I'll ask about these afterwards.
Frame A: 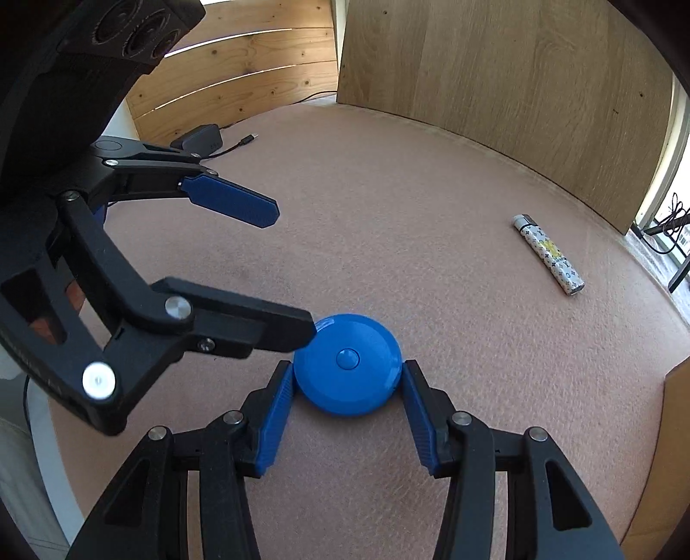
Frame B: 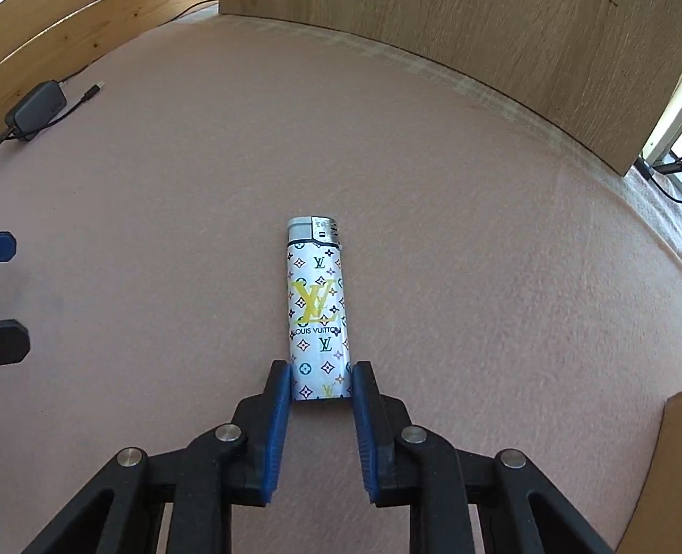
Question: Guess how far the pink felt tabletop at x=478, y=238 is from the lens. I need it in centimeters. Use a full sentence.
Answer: The distance between the lens and the pink felt tabletop at x=478, y=238 is 16.4 cm.

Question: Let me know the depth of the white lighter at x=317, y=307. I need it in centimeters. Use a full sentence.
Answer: Relative to the camera, the white lighter at x=317, y=307 sits at a depth of 12.7 cm.

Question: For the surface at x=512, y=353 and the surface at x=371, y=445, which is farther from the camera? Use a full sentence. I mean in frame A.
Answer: Comparing how far the surface at x=512, y=353 and the surface at x=371, y=445 are from the camera, the farther is the surface at x=512, y=353.

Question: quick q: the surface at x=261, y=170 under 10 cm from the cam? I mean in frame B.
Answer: no

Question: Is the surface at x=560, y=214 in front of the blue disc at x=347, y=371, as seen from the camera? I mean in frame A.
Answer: no

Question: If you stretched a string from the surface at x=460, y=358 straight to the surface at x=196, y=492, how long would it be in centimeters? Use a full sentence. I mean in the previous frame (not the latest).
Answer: The Euclidean distance from the surface at x=460, y=358 to the surface at x=196, y=492 measures 15.4 cm.

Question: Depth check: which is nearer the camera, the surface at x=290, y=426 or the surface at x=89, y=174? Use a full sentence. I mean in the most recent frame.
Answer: Out of the surface at x=290, y=426 and the surface at x=89, y=174, closest to the camera is the surface at x=290, y=426.

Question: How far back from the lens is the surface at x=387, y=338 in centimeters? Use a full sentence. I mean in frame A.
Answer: The z-distance from the camera to the surface at x=387, y=338 is 11.8 cm.

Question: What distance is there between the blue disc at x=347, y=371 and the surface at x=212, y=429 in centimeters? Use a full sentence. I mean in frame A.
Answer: The actual distance between the blue disc at x=347, y=371 and the surface at x=212, y=429 is close to 6.1 cm.

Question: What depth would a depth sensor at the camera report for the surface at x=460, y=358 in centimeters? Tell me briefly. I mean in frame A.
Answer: The surface at x=460, y=358 is at a depth of 12.9 cm.

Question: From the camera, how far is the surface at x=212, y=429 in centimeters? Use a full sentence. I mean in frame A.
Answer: The surface at x=212, y=429 appears at a camera distance of 7.0 cm.

